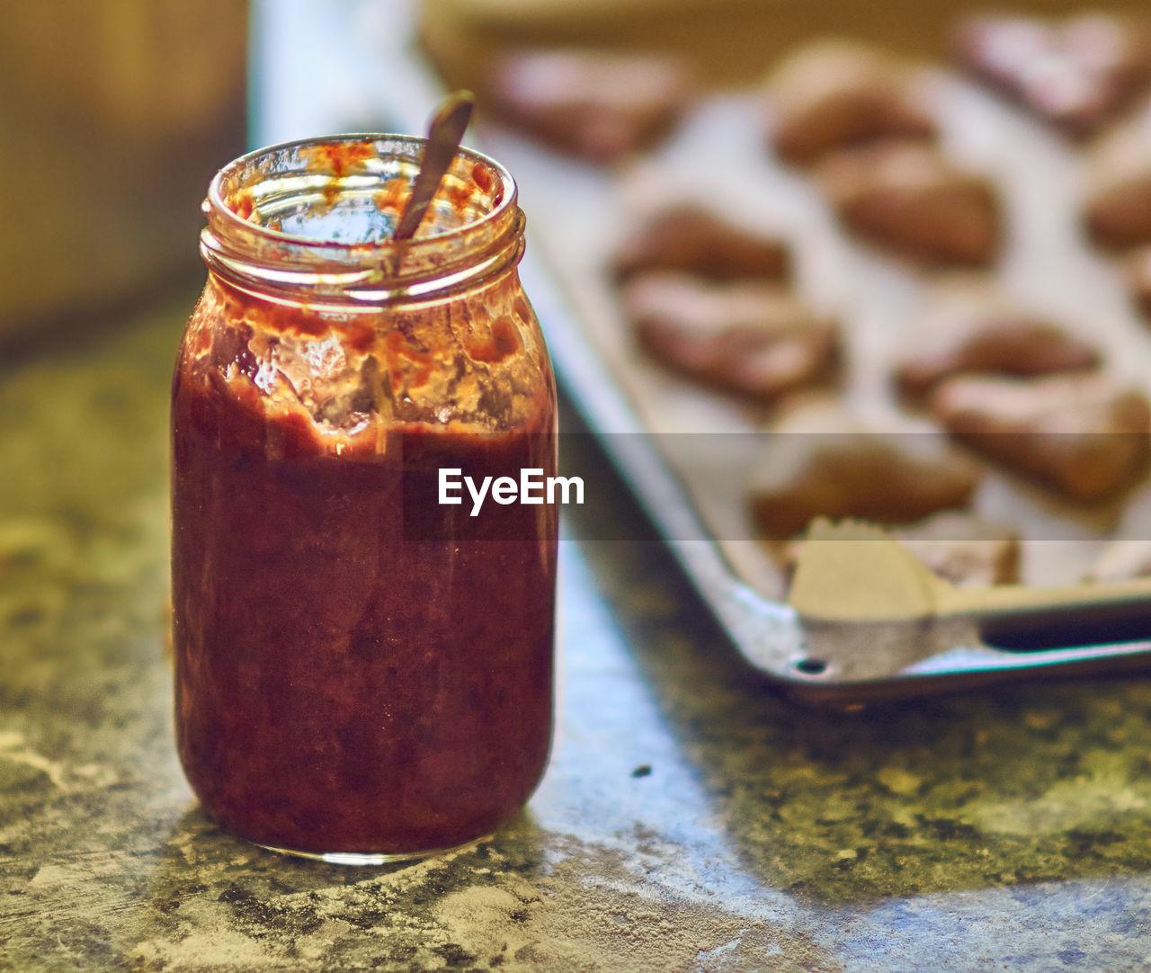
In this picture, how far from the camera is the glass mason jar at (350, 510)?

That's 54.3 cm.

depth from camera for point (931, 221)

93.7 cm or so.

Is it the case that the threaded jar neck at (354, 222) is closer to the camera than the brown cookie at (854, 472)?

yes

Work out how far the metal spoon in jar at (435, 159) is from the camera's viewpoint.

Estimated at 52.0 cm.

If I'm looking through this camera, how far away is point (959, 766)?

64.4 cm, roughly.

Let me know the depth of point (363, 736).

Maybe 56.4 cm.

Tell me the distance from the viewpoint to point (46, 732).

Roughly 64.8 cm.

